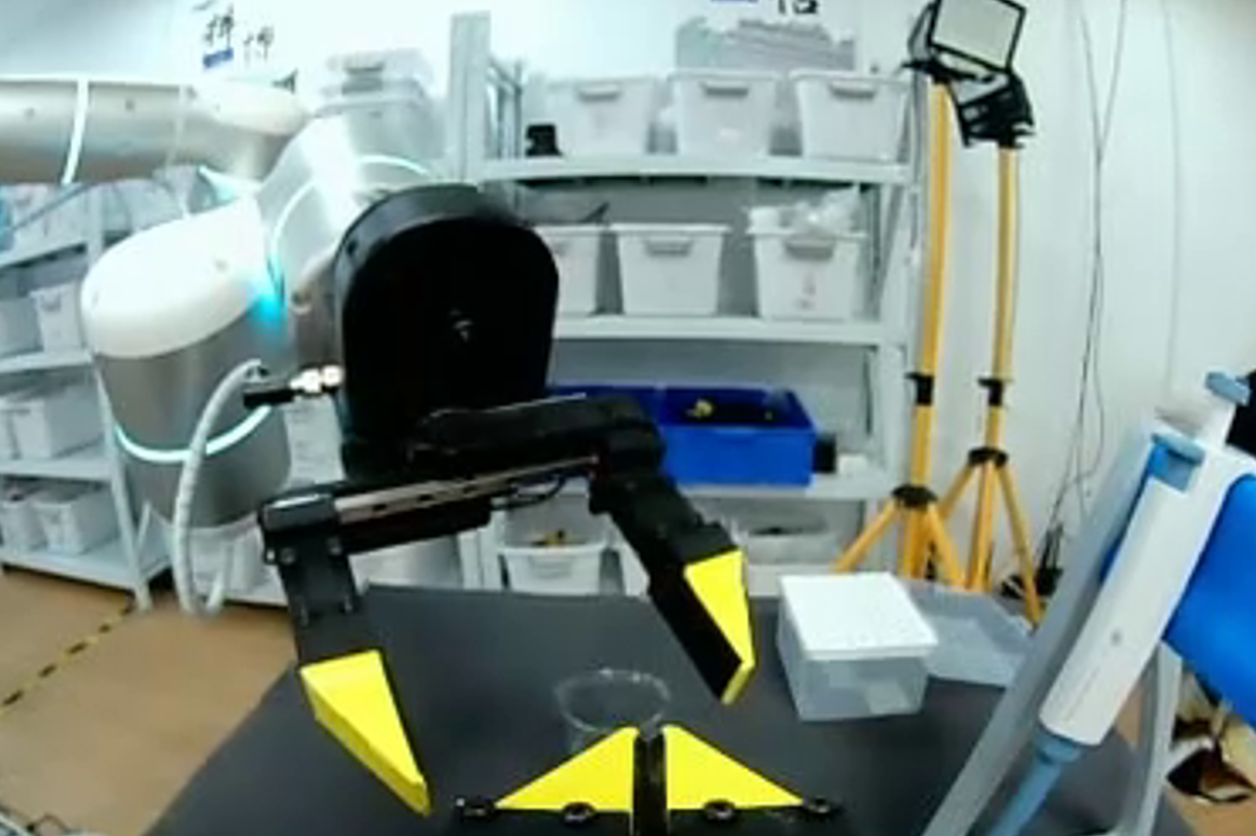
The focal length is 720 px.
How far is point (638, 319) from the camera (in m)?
1.798
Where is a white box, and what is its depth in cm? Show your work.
Location: (675, 258)
Opposite edges: (621, 269), (719, 269)
Apparent size = 719 - 621 = 98 px
Real size ≈ 24.8 cm
Depth = focal length · real size / apparent size = 720 · 24.8 / 98 = 182.2 cm
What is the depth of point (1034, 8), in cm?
187.2
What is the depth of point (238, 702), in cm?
169.0
